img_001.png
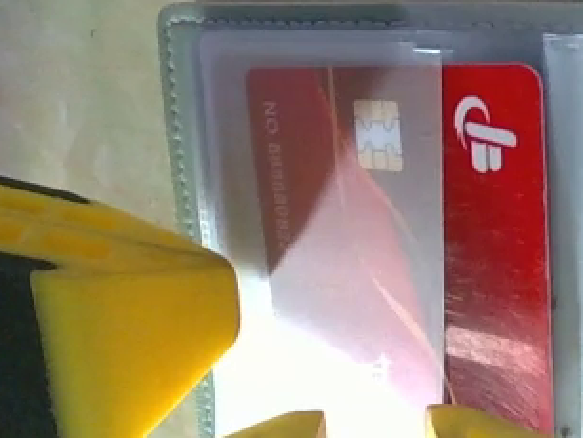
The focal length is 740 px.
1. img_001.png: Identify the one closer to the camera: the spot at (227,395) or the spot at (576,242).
The spot at (576,242).
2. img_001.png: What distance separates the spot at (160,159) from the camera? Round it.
About 17 centimetres.
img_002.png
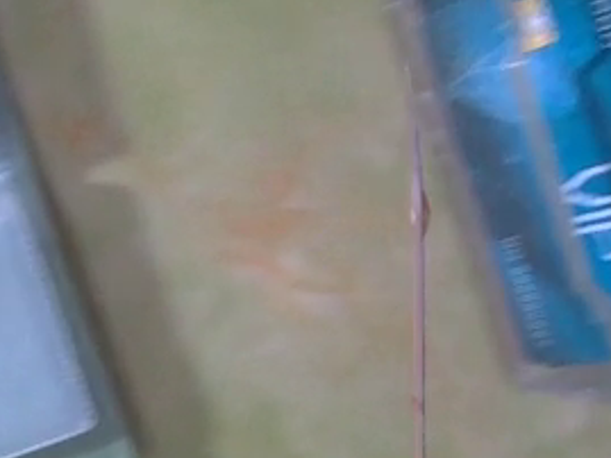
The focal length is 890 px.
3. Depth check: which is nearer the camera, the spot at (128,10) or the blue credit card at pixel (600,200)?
The blue credit card at pixel (600,200).
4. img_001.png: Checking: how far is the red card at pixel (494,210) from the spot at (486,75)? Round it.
About 2 centimetres.
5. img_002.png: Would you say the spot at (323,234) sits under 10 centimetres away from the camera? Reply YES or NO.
NO.
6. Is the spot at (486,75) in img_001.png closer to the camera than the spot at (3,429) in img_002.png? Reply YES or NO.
YES.
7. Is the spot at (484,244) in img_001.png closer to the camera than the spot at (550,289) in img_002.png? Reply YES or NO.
YES.
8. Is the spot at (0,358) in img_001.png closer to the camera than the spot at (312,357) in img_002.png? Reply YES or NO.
YES.
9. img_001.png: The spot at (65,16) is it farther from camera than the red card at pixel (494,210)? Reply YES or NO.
YES.
